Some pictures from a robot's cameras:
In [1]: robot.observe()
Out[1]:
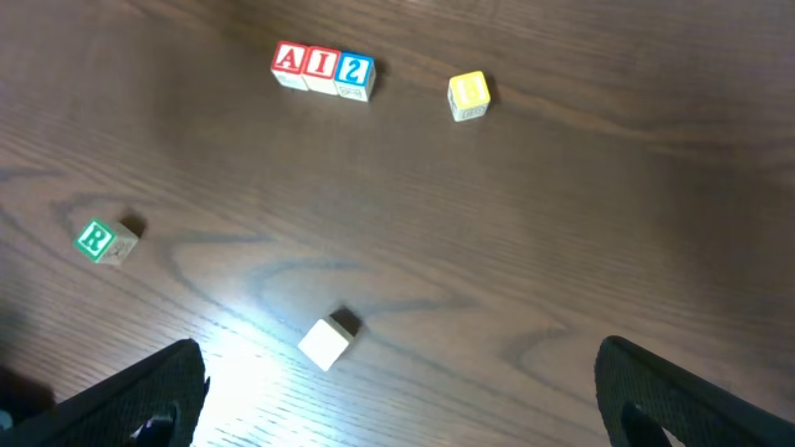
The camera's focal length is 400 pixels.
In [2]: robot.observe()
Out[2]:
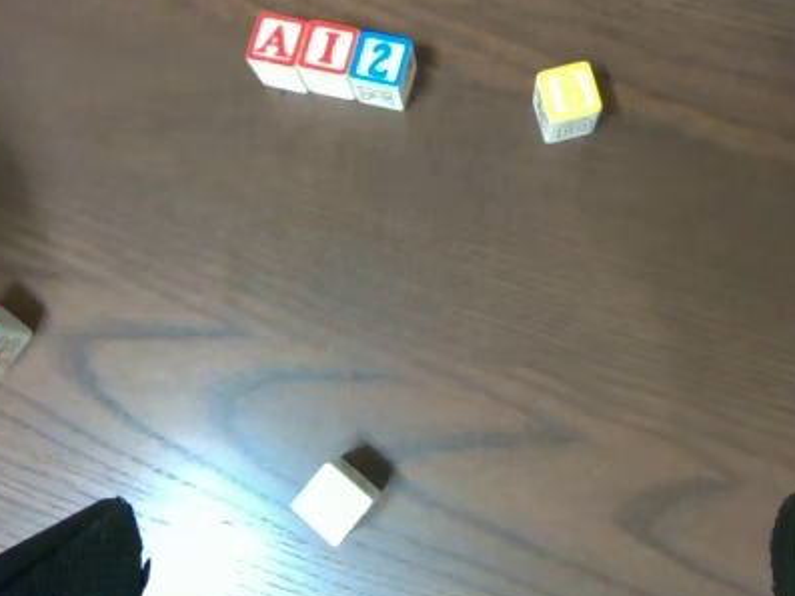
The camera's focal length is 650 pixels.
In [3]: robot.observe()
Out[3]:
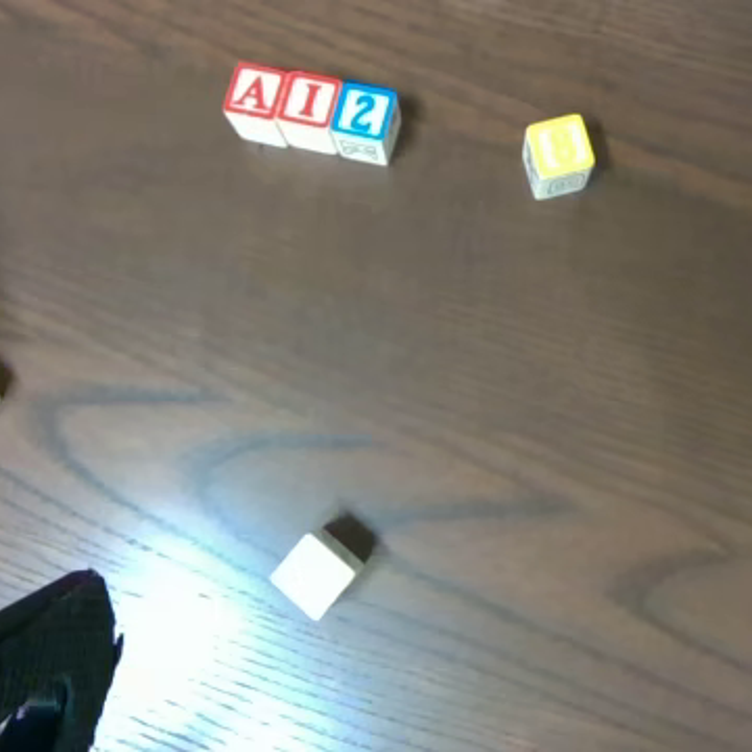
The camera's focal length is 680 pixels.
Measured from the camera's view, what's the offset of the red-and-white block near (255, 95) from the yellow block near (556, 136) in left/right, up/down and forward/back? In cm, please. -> left by 15.9 centimetres, then up by 2.7 centimetres, then forward by 1.3 centimetres
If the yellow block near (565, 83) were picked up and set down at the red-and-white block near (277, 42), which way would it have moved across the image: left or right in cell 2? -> left
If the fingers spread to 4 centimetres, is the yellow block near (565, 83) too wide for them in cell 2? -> no
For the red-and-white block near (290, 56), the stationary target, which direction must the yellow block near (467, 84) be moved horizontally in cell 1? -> left
